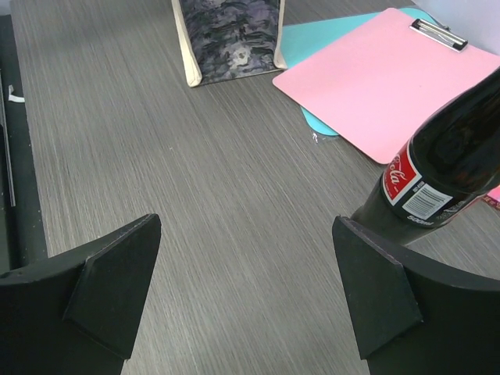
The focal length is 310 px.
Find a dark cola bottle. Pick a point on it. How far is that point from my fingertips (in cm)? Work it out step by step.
Where the fingertips would meet: at (245, 224), depth ≈ 14.9 cm
Dark cola bottle: at (447, 167), depth ≈ 18.4 cm
Forward = object depth − fingertip depth = 18.4 − 14.9 = 3.5 cm
Right of the fingertips ≈ 12.2 cm
Down from the fingertips ≈ -3.0 cm
Straight-line distance = √(forward² + right² + down²) = √(3.5² + 12.2² + (-3.0)²) = 13.0 cm
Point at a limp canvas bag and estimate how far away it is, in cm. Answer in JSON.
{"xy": [230, 38], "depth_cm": 44.8}
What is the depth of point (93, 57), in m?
0.505
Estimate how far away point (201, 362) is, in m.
0.292
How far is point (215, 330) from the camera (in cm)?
30.6
